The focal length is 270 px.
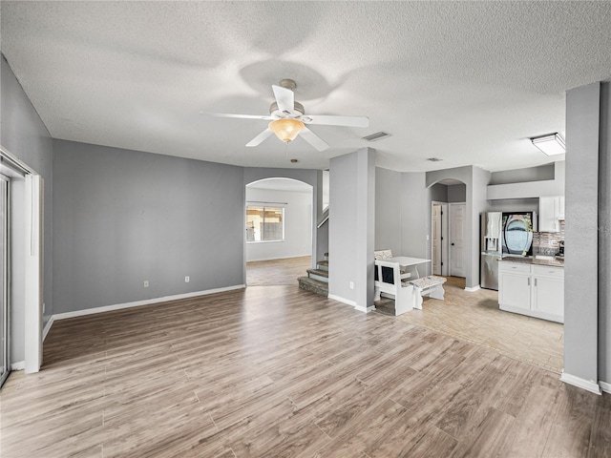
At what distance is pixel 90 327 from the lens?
3.76 m

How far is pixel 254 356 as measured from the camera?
2.98 meters

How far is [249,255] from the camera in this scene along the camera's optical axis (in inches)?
391

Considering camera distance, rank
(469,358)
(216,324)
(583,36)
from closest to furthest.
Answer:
(583,36) < (469,358) < (216,324)

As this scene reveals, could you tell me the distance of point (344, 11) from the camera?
1.57 meters

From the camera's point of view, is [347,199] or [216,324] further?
[347,199]

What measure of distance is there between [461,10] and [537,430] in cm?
282

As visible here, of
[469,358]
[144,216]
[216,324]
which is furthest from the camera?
[144,216]

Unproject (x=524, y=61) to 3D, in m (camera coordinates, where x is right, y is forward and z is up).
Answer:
(1.65, 2.04, 1.26)

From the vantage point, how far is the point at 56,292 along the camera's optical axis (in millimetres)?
4059

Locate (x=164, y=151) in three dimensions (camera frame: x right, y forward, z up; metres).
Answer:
(-2.47, 4.72, 1.36)

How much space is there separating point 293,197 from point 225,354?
8456 mm

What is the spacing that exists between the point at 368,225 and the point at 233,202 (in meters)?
3.04

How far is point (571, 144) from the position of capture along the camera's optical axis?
243cm

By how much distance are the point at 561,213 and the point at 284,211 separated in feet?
26.5

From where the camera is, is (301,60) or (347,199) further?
(347,199)

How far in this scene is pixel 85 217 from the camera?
429cm

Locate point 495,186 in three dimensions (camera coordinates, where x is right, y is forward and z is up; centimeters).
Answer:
(427, 604, 95)

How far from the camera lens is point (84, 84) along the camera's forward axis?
2.41 metres

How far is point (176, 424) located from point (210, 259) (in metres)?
3.86

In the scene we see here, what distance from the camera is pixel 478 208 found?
5949 mm

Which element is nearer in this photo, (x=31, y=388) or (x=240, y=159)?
(x=31, y=388)

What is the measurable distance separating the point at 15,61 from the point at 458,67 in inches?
135
